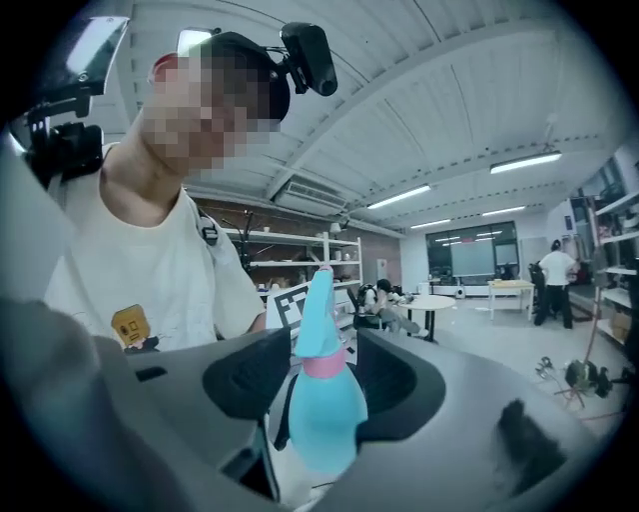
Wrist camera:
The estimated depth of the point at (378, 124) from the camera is 5 feet.
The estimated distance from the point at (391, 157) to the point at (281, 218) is 8 feet.
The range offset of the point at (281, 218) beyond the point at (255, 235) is 3 feet.
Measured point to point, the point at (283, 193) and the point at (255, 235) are 3 feet apart.
